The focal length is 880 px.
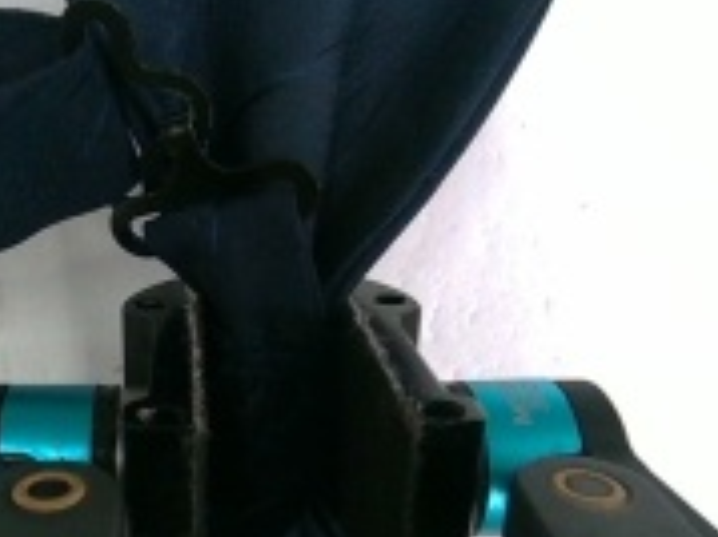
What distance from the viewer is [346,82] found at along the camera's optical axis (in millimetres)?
94

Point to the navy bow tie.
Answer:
[306, 82]

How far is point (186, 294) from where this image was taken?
0.089 m

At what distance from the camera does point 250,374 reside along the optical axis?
90 millimetres

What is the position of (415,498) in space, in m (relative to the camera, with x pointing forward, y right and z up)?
(0.076, 0.004, -0.020)

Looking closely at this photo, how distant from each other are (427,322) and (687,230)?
0.043 m

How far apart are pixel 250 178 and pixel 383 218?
16 millimetres

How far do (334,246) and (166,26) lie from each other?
2.9 centimetres

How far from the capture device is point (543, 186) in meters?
0.139

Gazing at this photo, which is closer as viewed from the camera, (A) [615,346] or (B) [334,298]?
(B) [334,298]

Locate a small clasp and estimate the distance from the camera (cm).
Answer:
(154, 142), 8.6 cm

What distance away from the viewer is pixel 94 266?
4.65 inches

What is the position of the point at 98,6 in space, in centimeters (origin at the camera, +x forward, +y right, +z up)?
(8.7, -2.7, 2.7)

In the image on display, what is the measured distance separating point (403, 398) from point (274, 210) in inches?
0.92

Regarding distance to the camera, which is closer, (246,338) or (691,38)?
(246,338)

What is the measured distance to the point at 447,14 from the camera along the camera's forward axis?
9.8cm

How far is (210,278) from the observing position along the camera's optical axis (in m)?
0.089

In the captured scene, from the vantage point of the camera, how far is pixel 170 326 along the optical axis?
84 millimetres

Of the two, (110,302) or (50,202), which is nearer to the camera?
(50,202)
